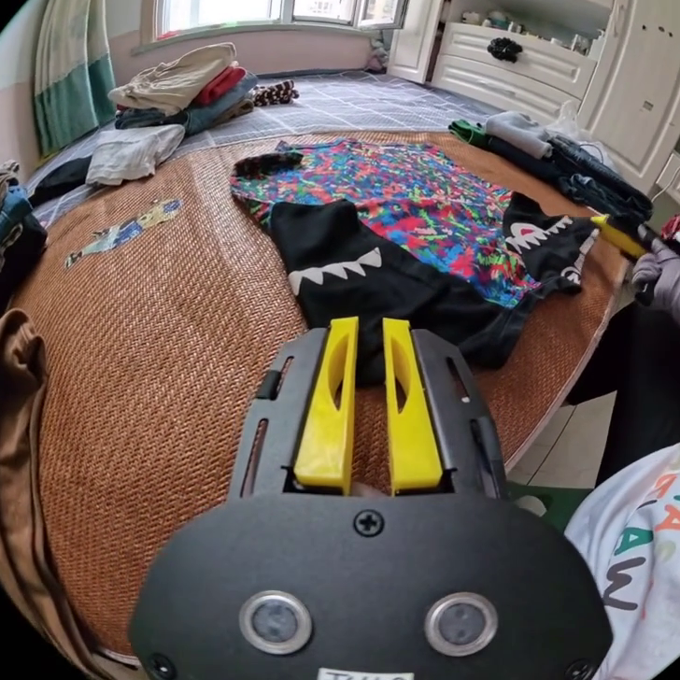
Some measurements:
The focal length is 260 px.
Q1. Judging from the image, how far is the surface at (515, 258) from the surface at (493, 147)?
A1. ~932mm

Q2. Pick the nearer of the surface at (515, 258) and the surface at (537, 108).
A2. The surface at (515, 258)

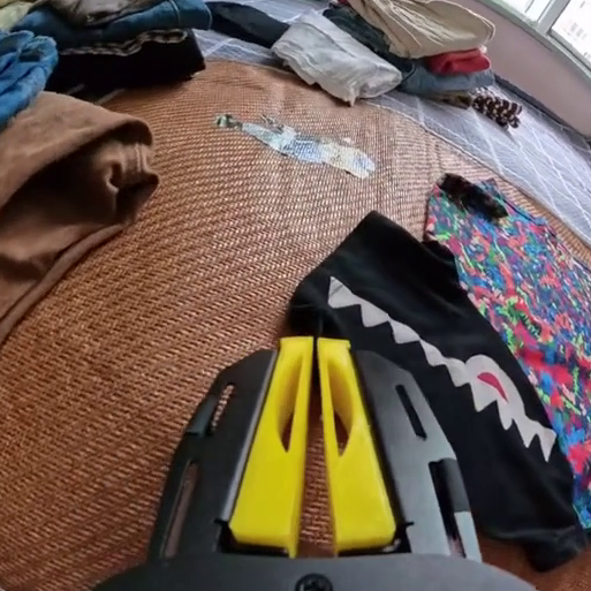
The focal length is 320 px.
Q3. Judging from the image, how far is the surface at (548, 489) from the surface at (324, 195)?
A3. ~483mm

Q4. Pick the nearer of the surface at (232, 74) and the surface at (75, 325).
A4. The surface at (75, 325)

